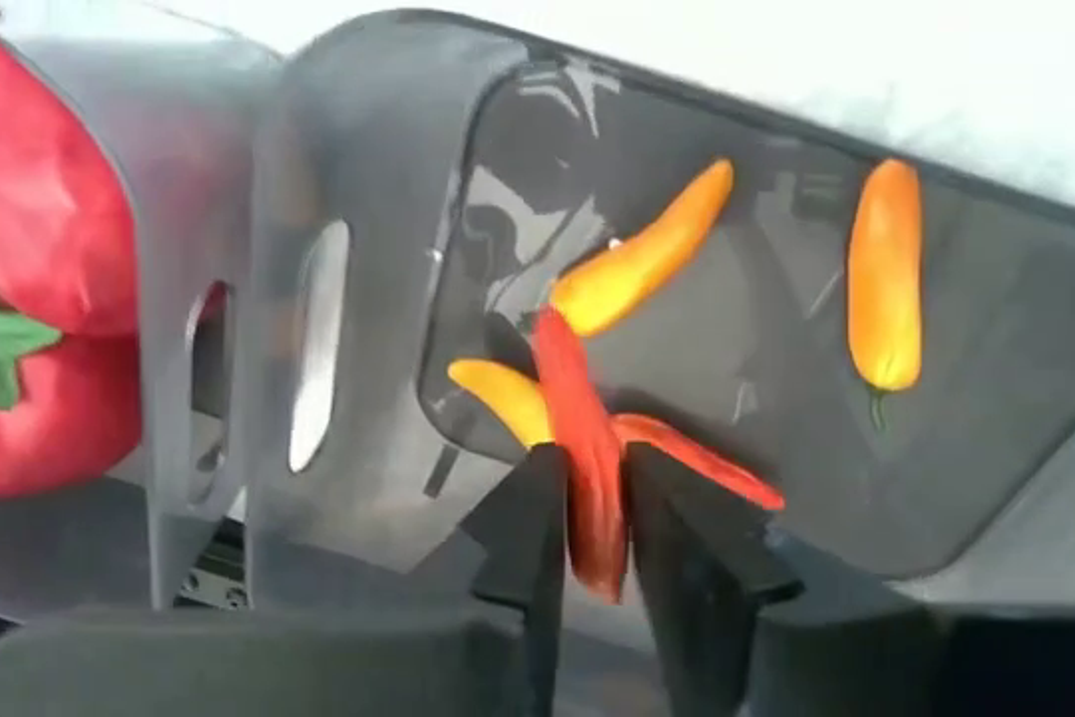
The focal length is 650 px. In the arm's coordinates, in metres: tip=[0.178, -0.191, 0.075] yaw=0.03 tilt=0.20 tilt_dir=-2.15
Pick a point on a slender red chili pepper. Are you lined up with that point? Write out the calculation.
Slender red chili pepper: at (574, 407)
Going straight down, the gripper lands at: (588, 477)
Gap right in the picture: about -0.003 m
Gap up in the picture: about 0.013 m
Picture right, in the arm's axes = (cos(yaw), sin(yaw)) = (cos(0.03), sin(0.03)) = (1.000, 0.030)
Picture up, in the arm's axes = (-sin(yaw), cos(yaw)) = (-0.030, 1.000)
Move = gap right * picture right + gap up * picture up = -0.003 * (1.000, 0.030) + 0.013 * (-0.030, 1.000) = (-0.003, 0.013) m
Target = tip + move = (0.178, -0.191) + (-0.003, 0.013) = (0.175, -0.178) m
Length of the move = sqrt((-0.003)^2 + 0.013^2) = 0.013 m
Lined up (within 0.02 m)? 0.013 < 0.02, so yes
